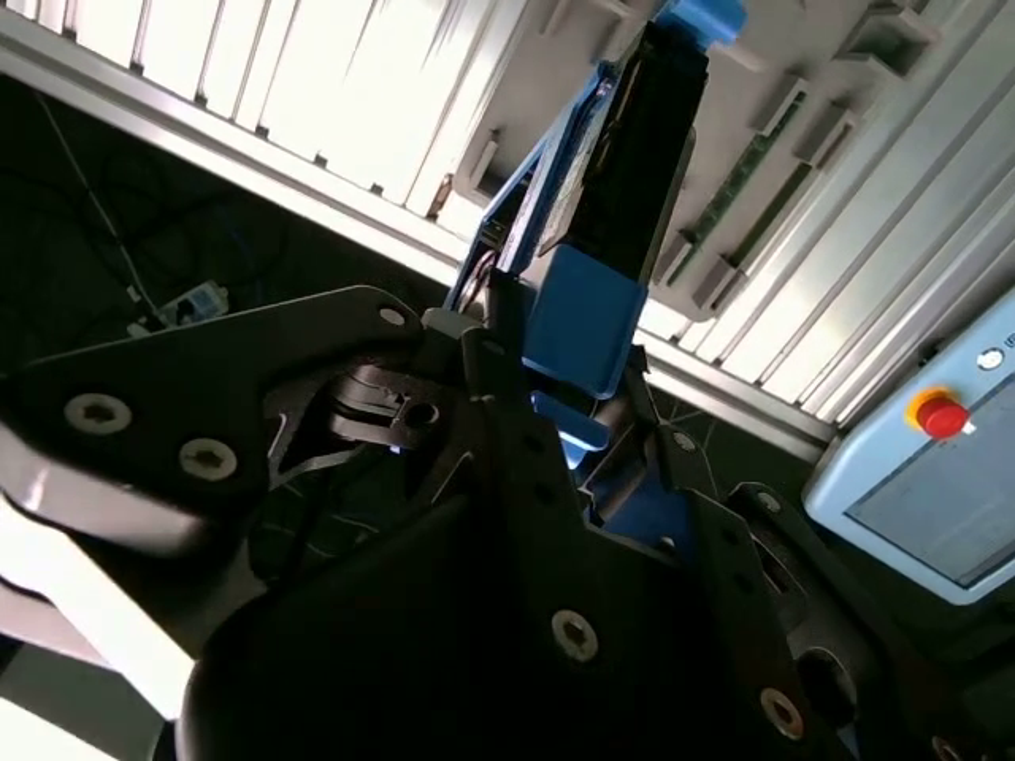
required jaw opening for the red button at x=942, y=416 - 3.0 cm.
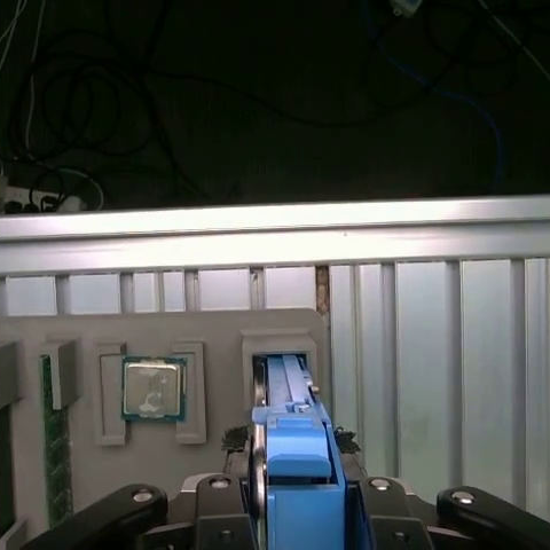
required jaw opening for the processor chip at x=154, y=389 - 3.7 cm.
